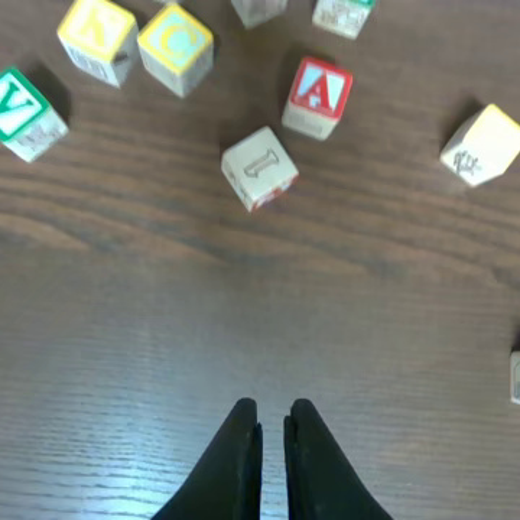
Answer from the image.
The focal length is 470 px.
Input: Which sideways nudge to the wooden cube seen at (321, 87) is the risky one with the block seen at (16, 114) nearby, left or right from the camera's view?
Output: left
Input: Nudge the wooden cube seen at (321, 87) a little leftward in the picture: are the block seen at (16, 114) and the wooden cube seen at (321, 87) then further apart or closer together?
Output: closer together
